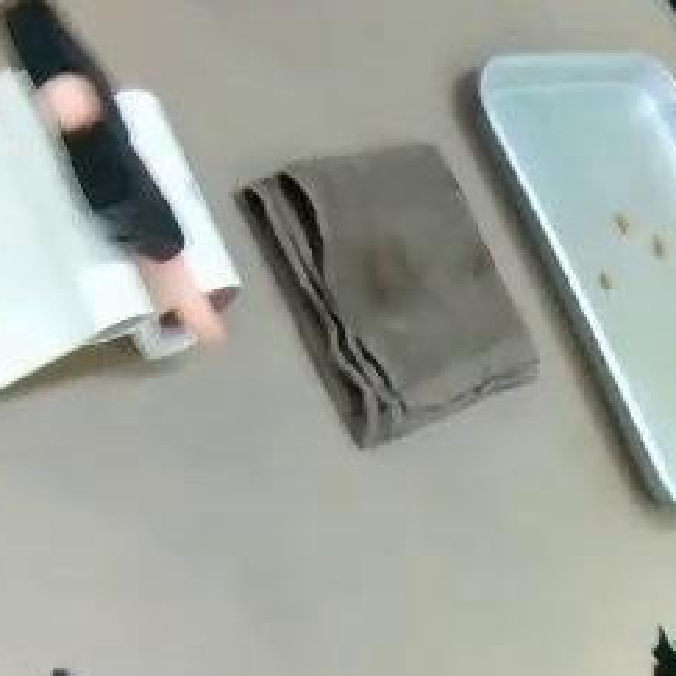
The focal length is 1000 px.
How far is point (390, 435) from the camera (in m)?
0.539
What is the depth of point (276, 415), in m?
0.503
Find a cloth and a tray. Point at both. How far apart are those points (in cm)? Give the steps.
Cloth: at (413, 335), depth ≈ 56.7 cm
Tray: at (649, 246), depth ≈ 79.7 cm
Difference in the image plane ≈ 22.5 cm
Depth difference = 79.7 − 56.7 = 23.0 cm
Distance = √(difference in the image plane² + depth difference²) = √(22.5² + 23.0²) = 32.2 cm
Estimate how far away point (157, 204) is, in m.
0.312
